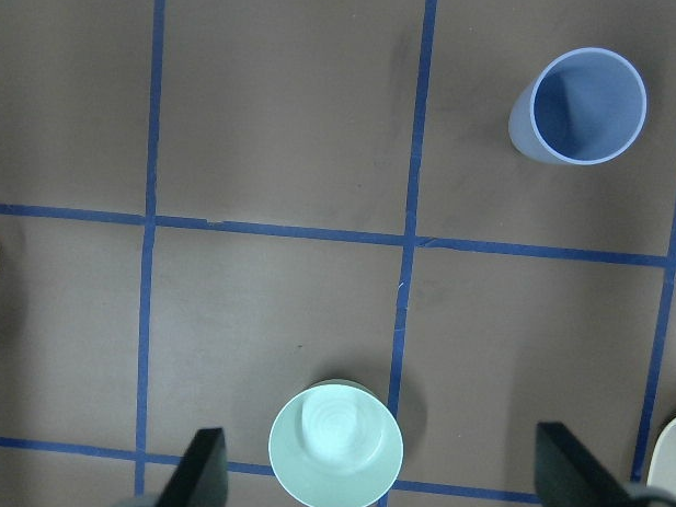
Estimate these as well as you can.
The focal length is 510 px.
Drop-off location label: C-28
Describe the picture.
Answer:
A gripper hovers over a grey-brown surface marked with a grid of blue lines, with a blue cup, a pale mint-green round container and part of a white object at the right edge.
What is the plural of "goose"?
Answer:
Geese
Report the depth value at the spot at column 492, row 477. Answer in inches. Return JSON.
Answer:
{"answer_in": 19.2}
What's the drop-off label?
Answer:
The drop-off label is C-28.
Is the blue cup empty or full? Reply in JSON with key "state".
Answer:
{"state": "empty"}
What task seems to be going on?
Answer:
Picking up or moving tableware
